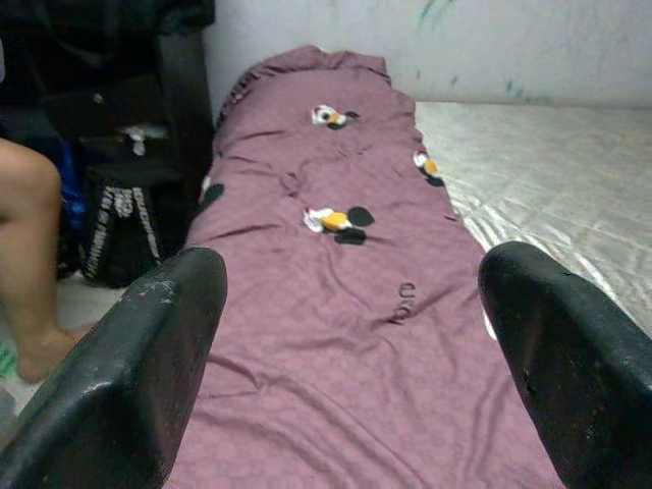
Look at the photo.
Relative to the camera, the surface at <61, 323> sits at a depth of 1.03 metres.
The surface at <89, 168> has a depth from the camera of 1.01 metres.
The surface at <327, 206> lies at a distance from the surface at <89, 168> of about 0.65 metres.
A straight line from the surface at <130, 332> to the surface at <146, 119> would be 1.06 metres long.
